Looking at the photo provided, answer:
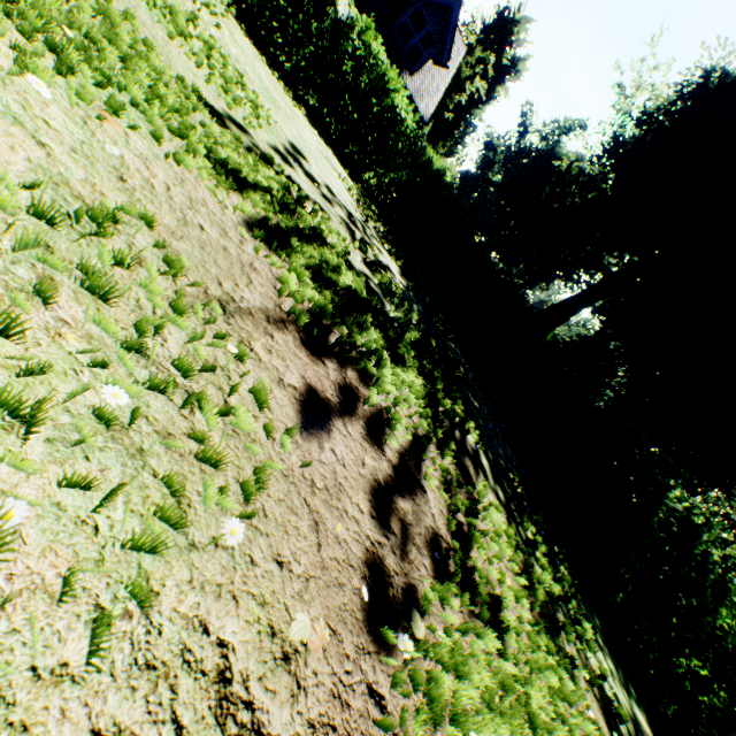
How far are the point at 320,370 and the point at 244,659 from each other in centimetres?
172

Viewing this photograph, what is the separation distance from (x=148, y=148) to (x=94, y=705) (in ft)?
8.59

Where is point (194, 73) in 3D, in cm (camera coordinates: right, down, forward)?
(-182, -310, 387)

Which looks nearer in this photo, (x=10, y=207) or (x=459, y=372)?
(x=10, y=207)

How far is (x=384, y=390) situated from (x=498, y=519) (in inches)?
77.5

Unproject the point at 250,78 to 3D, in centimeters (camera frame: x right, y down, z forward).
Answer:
(-181, -443, 564)

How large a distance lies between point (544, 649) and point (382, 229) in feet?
29.0

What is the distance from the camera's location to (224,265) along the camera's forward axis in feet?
7.31

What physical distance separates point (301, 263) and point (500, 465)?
13.3 feet

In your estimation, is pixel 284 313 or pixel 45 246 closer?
pixel 45 246

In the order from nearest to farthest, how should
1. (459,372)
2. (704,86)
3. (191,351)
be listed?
(191,351) → (459,372) → (704,86)

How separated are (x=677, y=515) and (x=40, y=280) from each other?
884cm

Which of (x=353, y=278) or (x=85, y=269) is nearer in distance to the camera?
(x=85, y=269)

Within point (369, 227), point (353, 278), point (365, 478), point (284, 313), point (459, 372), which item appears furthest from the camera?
point (369, 227)

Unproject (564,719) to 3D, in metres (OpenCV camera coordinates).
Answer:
(1.30, 2.33, 2.44)

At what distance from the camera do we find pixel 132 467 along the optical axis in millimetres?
1072

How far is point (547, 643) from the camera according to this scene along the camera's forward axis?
2.95 m

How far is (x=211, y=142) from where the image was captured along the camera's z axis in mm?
3059

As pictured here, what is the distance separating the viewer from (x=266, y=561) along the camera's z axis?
126 centimetres

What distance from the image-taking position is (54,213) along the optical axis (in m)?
1.25

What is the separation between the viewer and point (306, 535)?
1.52 meters

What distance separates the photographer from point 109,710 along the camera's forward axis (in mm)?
766

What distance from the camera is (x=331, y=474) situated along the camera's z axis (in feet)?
6.49
